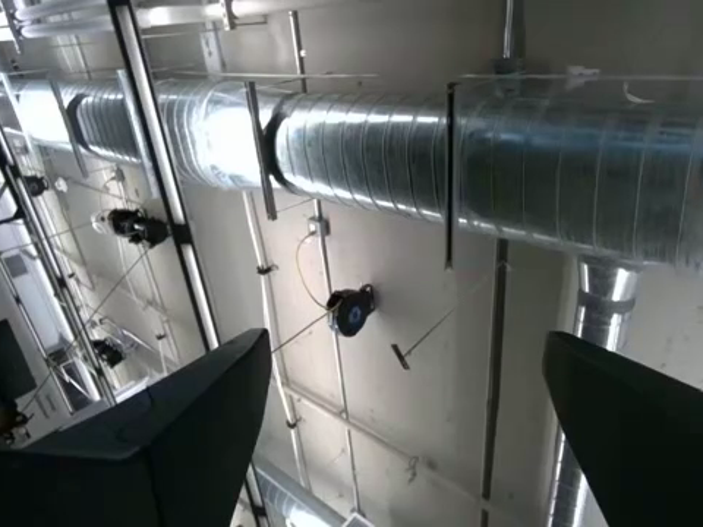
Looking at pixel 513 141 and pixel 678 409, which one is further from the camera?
pixel 513 141

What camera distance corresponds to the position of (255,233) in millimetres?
3154

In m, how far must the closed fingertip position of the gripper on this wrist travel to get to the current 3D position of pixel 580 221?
1.228

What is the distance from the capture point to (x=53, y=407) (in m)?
5.250

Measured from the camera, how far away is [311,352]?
10.760 feet

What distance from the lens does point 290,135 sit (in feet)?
5.883

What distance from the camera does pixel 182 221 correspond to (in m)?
2.288

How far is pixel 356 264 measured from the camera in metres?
2.687

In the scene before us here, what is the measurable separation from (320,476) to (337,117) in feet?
10.182

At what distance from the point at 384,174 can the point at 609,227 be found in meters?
0.711

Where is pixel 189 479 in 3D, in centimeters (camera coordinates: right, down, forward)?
(-2.3, 3.1, 6.8)

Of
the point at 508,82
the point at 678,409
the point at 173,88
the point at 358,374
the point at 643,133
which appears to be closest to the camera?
the point at 678,409

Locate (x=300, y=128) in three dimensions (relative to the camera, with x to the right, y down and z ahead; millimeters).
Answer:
(-185, -498, 1755)

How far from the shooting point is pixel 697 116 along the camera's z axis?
1.011 m

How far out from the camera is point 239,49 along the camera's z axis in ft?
8.035

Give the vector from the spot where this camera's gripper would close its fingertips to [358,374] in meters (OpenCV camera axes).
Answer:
(0.031, 0.688, 2.927)

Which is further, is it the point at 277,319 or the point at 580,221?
the point at 277,319

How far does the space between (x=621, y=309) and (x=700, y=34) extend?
863mm

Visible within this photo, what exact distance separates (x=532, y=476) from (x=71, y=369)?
16.989 ft

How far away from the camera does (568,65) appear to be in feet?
4.894

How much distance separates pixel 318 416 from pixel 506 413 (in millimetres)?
1558

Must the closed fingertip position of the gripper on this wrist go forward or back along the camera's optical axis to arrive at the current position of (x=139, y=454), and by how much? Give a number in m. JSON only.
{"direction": "back", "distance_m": 0.052}

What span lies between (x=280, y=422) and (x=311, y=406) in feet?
1.703

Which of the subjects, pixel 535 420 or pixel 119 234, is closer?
pixel 535 420

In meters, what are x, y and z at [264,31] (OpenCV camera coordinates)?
(-0.419, -1.121, 2.301)

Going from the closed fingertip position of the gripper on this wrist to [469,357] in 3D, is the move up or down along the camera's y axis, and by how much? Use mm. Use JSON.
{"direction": "down", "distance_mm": 463}

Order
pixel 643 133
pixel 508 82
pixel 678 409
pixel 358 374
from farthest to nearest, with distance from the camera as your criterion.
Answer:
pixel 358 374
pixel 508 82
pixel 643 133
pixel 678 409
